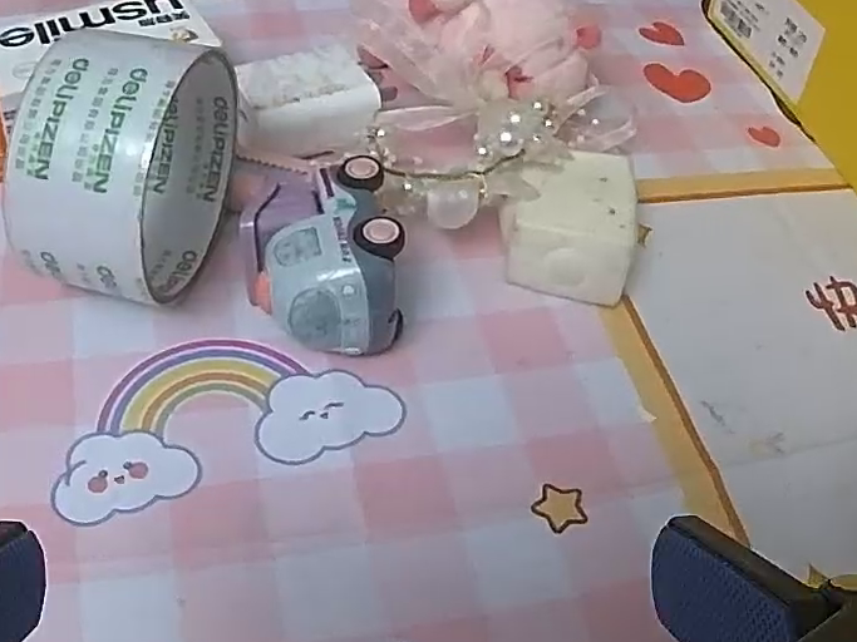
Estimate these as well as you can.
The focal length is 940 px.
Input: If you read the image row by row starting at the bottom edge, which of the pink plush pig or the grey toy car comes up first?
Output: the grey toy car
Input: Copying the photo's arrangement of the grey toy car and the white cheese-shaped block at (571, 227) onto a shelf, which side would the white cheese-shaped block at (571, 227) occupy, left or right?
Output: right
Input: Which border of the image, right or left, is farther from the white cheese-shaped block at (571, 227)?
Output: left
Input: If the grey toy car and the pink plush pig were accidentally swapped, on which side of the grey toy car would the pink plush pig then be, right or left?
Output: left
